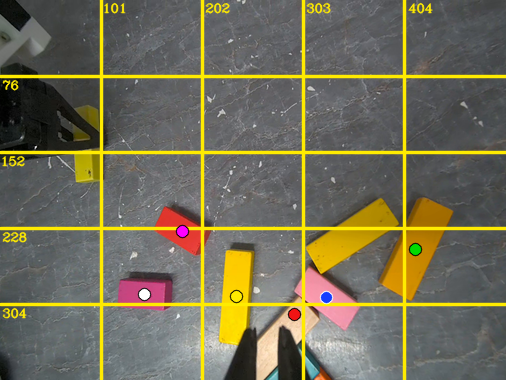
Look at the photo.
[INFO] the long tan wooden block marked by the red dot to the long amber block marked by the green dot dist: 13.5cm
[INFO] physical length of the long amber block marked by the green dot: 9.1cm
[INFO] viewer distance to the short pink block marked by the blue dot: 23.5cm
